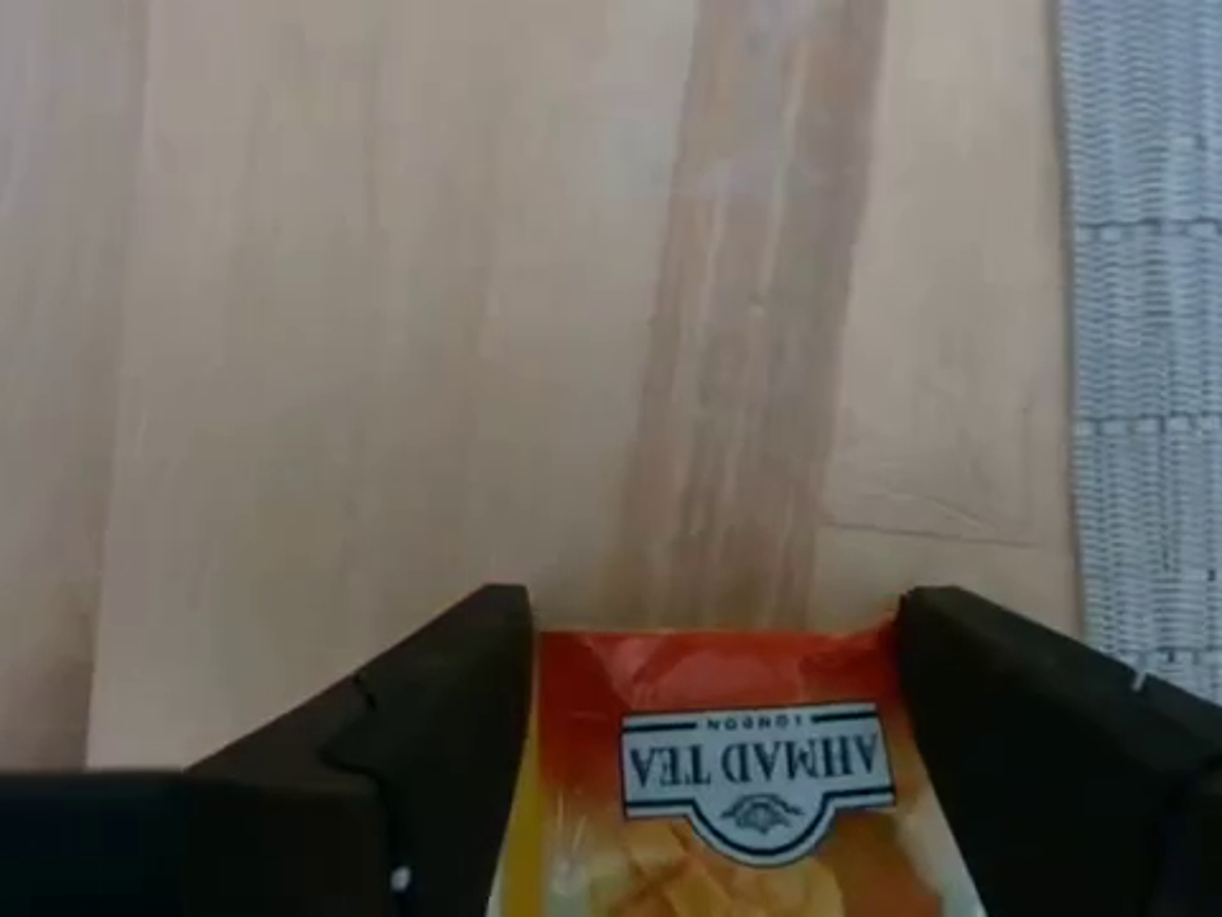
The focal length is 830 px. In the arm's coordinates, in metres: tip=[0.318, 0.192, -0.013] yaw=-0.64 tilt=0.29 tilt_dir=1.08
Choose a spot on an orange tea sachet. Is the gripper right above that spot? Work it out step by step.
Orange tea sachet: at (747, 762)
Where the gripper would land: (717, 602)
Gap right in the picture ≈ 0.003 m
Gap up in the picture ≈ -0.016 m
Picture right, in the arm's axes = (cos(yaw), sin(yaw)) = (cos(-0.64), sin(-0.64)) = (0.802, -0.597)
Picture up, in the arm's axes = (-sin(yaw), cos(yaw)) = (0.597, 0.802)
Move = gap right * picture right + gap up * picture up = 0.003 * (0.802, -0.597) + (-0.016) * (0.597, 0.802) = (-0.007, -0.015) m
New position = tip + move = (0.318, 0.192) + (-0.007, -0.015) = (0.311, 0.177) m
Length of the move = sqrt((-0.007)^2 + (-0.015)^2) = 0.017 m
Lined up (within 0.02 m)? 0.017 < 0.02, so yes
